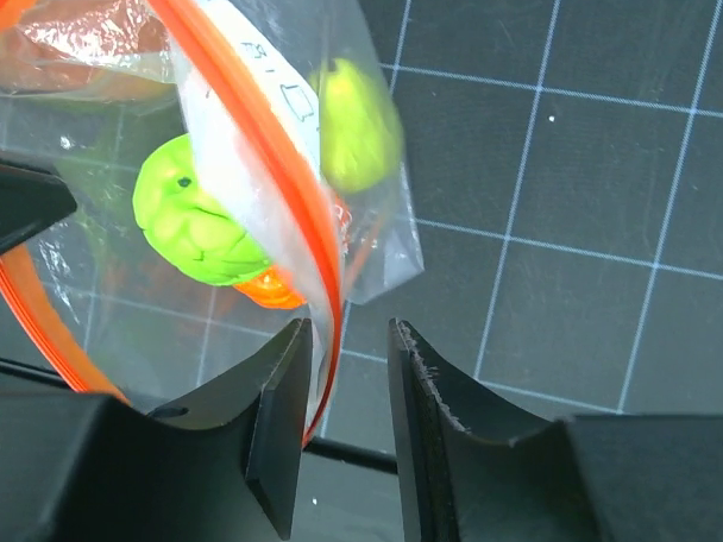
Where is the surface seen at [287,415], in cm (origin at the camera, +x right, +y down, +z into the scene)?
(-1.6, 3.0, 9.7)

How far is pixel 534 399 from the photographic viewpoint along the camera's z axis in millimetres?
342

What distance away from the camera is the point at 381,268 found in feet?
1.151

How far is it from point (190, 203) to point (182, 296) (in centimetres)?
21.1

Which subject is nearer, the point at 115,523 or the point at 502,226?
the point at 115,523

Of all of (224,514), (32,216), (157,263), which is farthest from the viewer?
(157,263)

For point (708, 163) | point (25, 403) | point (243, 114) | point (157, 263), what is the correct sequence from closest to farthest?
1. point (25, 403)
2. point (243, 114)
3. point (708, 163)
4. point (157, 263)

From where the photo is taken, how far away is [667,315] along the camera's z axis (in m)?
0.329

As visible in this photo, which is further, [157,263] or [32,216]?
[157,263]

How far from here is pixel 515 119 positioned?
0.336 meters

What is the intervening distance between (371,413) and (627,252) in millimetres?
220

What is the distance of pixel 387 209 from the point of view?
349mm

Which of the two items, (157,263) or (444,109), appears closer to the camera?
(444,109)

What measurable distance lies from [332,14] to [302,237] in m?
0.288

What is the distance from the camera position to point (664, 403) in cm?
33.1

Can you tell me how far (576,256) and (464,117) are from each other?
0.129 meters

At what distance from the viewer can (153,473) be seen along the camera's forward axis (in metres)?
0.043

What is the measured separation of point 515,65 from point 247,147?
28.4 cm

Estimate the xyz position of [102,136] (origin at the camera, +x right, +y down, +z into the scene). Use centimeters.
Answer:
(-21.3, -11.1, 37.8)

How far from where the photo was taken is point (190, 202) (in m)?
0.182

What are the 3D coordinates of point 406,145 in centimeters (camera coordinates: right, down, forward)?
(3.3, -9.3, 34.6)

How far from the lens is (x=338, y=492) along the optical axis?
1.185 feet

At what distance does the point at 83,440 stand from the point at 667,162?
0.384m
